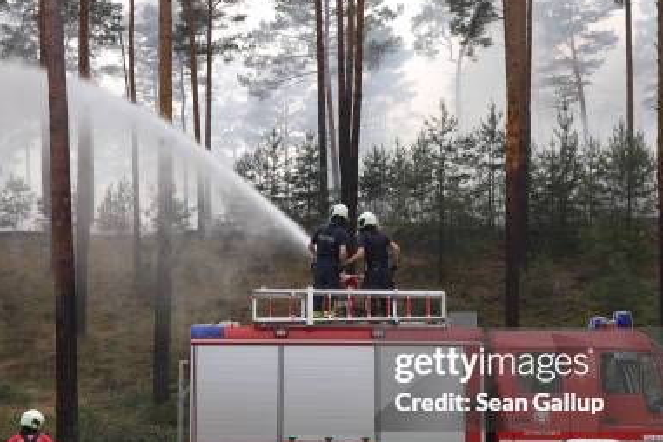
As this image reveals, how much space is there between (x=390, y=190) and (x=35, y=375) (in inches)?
490

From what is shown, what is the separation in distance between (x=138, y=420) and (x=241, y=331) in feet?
31.4

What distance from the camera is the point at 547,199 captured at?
31.0 m

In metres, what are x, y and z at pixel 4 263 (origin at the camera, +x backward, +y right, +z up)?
(-37.32, -11.86, -1.54)

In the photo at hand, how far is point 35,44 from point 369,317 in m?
47.5

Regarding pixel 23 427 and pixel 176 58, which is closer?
pixel 23 427

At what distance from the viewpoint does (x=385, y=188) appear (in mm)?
32878

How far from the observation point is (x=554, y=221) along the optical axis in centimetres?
3111

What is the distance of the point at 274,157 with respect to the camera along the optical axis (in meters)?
34.8

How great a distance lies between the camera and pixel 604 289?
2529cm

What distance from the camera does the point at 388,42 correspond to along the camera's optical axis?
5006 centimetres

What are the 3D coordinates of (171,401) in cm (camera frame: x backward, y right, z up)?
(-2251, -349, -393)

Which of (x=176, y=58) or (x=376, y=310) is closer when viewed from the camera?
(x=376, y=310)

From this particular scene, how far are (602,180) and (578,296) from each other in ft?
13.3

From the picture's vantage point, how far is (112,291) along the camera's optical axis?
34.1m

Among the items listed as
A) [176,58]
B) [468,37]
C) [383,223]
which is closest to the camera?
[383,223]

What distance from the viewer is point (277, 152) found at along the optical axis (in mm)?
36163

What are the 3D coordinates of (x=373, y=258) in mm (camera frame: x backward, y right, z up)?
(-13803, 548, -495)

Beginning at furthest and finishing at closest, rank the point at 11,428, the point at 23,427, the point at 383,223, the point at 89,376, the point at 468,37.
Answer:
the point at 468,37, the point at 383,223, the point at 89,376, the point at 11,428, the point at 23,427

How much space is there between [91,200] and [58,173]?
1546 cm

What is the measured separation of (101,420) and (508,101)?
10.4 m

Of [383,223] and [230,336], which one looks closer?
[230,336]

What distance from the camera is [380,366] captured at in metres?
12.4
